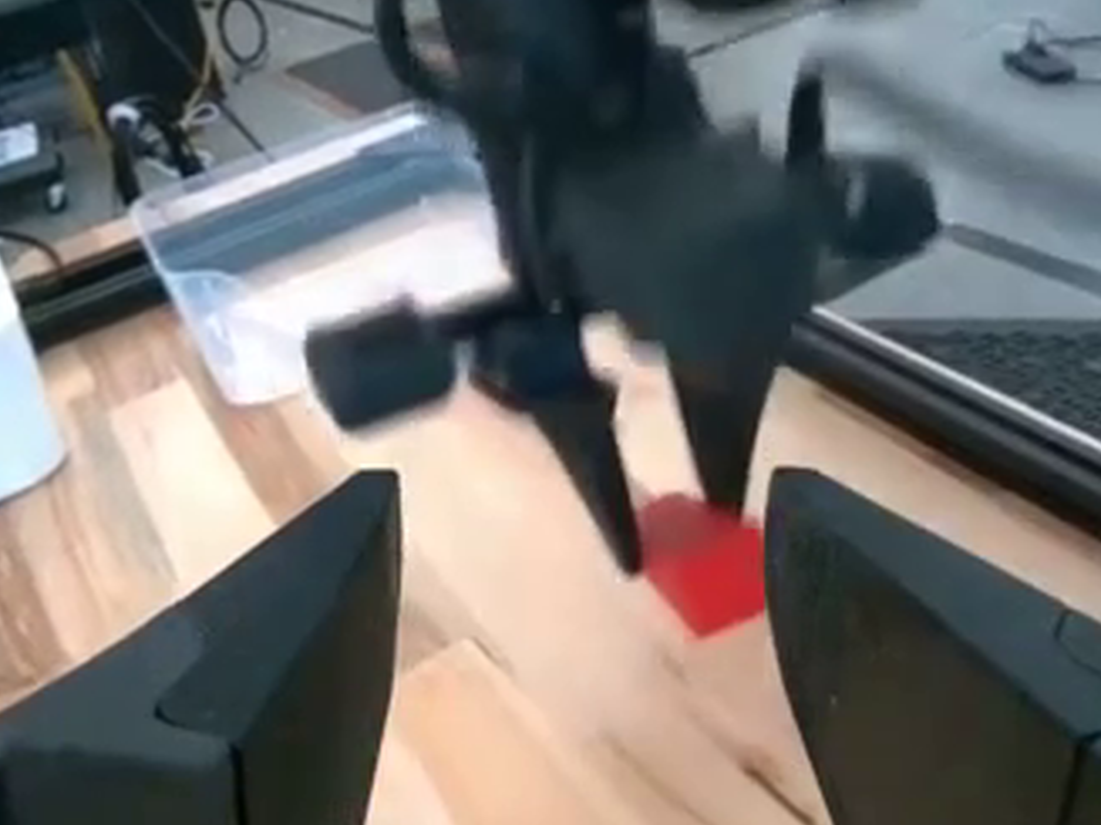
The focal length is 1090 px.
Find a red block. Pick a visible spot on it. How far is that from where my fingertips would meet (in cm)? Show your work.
Where the fingertips would meet: pixel (585, 523), depth: about 10.9 cm
Red block: pixel (705, 547), depth: about 35.6 cm
Ahead = object depth - fingertip depth = 35.6 - 10.9 = 24.7 cm
Right of the fingertips: about 6.3 cm
Down from the fingertips: about 5.0 cm
Distance = sqrt(ahead^2 + right^2 + down^2) = sqrt(24.7^2 + 6.3^2 + 5.0^2) = 26.0 cm
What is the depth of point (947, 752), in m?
0.071
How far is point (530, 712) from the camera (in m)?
0.353
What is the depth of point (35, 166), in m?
3.387
